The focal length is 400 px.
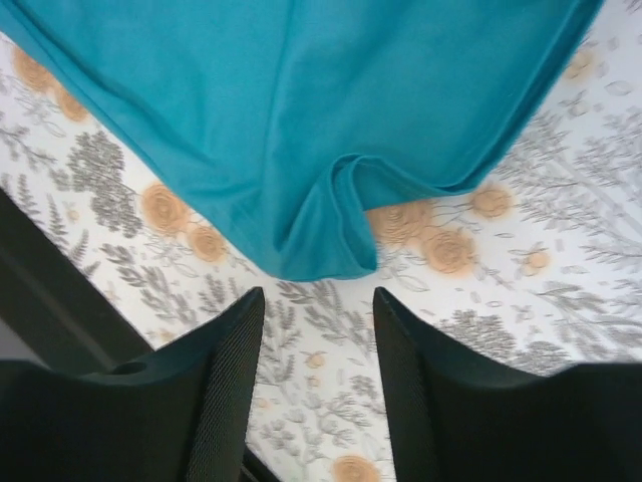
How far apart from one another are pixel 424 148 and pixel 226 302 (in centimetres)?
18.4

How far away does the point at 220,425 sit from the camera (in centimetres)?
8.6

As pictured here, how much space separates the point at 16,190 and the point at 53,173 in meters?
0.048

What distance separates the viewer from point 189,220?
0.963ft

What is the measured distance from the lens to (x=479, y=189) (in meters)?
0.231

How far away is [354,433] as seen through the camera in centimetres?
30.7

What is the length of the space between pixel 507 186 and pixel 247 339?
0.595ft

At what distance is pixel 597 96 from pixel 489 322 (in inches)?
5.54

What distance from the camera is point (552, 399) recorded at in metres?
0.039

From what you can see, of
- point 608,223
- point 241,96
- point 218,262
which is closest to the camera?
point 608,223

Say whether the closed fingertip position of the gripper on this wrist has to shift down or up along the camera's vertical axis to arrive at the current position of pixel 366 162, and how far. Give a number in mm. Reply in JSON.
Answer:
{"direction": "up", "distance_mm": 68}

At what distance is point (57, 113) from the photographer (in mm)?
299

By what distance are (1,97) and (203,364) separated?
0.356 m

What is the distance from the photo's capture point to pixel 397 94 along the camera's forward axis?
0.224 meters

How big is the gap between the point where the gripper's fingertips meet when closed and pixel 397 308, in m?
0.039

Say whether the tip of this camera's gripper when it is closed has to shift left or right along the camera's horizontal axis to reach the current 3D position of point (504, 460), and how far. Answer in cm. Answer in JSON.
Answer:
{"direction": "right", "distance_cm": 2.5}

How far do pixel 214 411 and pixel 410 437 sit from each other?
43 mm

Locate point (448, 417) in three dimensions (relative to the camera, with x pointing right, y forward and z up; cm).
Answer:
(2.0, 6.0, -2.6)

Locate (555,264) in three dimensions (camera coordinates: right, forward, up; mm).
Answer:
(138, 231, -11)

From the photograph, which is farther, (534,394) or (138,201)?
(138,201)

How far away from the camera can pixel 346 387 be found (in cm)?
29.7

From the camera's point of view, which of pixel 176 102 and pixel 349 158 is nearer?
pixel 349 158

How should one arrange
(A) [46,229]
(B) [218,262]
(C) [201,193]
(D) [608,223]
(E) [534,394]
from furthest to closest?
(A) [46,229] → (B) [218,262] → (C) [201,193] → (D) [608,223] → (E) [534,394]

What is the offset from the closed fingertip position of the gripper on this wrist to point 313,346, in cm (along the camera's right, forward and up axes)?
(-0.5, 14.5, -5.7)

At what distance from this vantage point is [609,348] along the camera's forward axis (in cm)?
23.6

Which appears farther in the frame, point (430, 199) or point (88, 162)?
point (88, 162)

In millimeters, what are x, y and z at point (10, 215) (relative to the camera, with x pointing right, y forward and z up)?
(-274, 344, 26)
